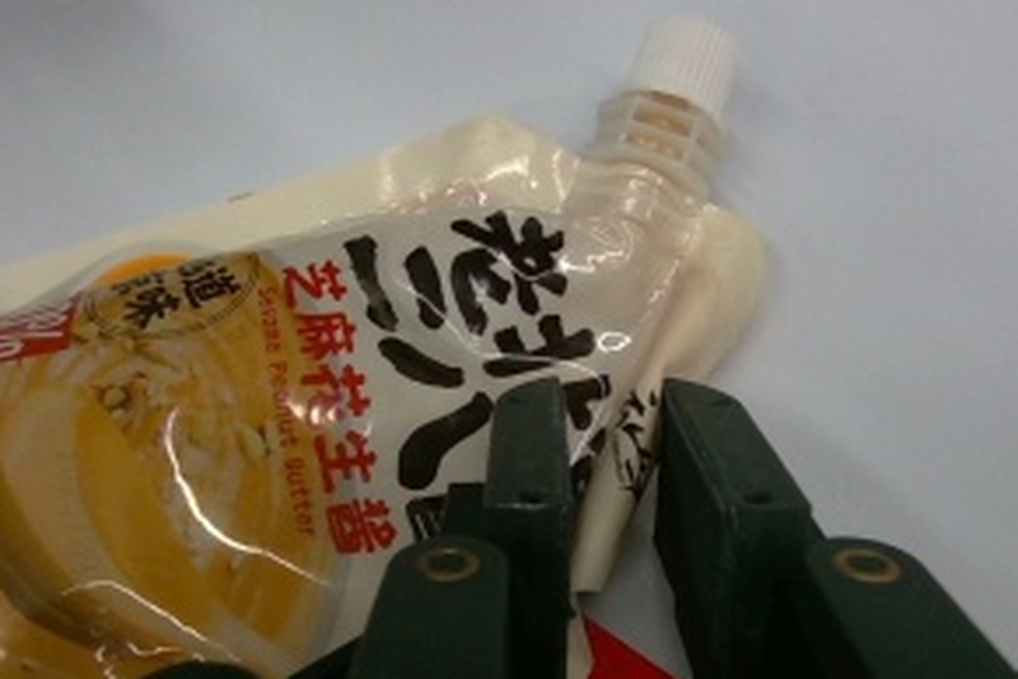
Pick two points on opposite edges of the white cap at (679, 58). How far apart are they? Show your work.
True span: about 1.6 cm
Edge pixels: (643, 46), (732, 78)
Span in pixels = sqrt((732 - 643)^2 + (78 - 46)^2) = 95 px
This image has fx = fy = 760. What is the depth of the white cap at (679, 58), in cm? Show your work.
Distance = focal length * true span / span in pixels = 760 * 1.6 / 95 = 12.8 cm
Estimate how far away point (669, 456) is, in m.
0.09
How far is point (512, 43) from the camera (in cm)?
15.1
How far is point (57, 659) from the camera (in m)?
0.09
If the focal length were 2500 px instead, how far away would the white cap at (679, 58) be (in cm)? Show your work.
Distance = focal length * true span / span in pixels = 2500 * 1.6 / 95 = 42.1 cm
